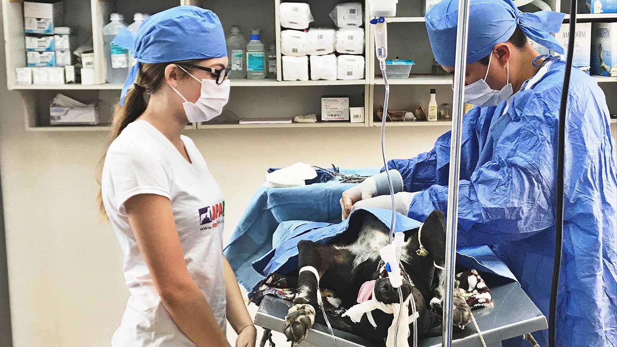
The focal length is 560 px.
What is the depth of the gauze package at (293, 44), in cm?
228.7
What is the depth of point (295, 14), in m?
2.275
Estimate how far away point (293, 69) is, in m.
2.318
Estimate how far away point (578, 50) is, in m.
2.352
